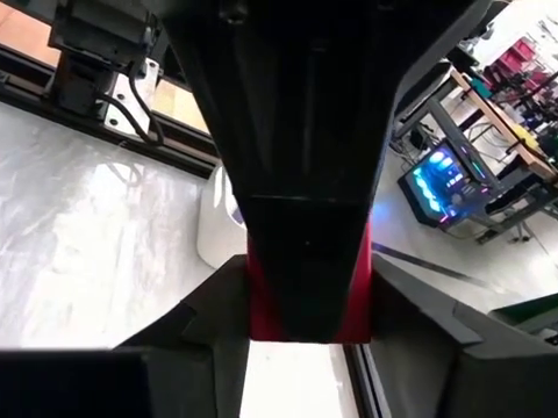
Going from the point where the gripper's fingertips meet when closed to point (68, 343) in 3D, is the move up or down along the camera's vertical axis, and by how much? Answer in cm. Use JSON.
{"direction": "down", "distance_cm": 8.6}

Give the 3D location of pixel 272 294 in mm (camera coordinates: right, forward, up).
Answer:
(-2, 85, -19)

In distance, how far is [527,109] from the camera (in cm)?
265.0

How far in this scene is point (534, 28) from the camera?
3046 mm

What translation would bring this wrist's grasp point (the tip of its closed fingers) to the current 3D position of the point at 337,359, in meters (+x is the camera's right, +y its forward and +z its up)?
(0.063, 0.338, -0.158)

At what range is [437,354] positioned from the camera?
0.065 meters

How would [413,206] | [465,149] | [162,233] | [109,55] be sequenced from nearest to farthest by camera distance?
[109,55] → [162,233] → [465,149] → [413,206]

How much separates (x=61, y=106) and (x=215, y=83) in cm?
43.0

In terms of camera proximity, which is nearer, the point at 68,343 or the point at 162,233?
the point at 68,343

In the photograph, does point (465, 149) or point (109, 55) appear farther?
point (465, 149)

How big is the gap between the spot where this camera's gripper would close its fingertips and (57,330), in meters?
0.265

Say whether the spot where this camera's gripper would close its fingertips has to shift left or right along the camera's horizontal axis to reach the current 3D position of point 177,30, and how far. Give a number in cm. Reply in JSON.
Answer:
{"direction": "left", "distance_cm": 2.0}

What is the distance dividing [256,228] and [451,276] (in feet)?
8.400

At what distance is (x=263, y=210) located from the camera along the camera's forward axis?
0.232ft

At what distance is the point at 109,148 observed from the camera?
1.441 feet

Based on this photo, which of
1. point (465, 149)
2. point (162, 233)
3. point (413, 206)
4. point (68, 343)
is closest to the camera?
point (68, 343)

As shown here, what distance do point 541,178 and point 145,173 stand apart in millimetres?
2564

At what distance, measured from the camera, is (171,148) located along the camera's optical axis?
0.487 meters

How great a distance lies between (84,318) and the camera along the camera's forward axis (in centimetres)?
30.6

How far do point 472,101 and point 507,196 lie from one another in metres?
0.675

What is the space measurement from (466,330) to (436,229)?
2.844m

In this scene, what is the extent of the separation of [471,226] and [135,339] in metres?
3.177

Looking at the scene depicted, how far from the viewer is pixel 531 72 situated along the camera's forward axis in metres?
2.903

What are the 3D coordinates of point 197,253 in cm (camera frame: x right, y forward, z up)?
(-9.2, 42.0, -5.0)

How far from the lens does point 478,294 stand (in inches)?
95.49

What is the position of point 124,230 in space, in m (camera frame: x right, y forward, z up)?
(-0.159, 0.383, -0.022)
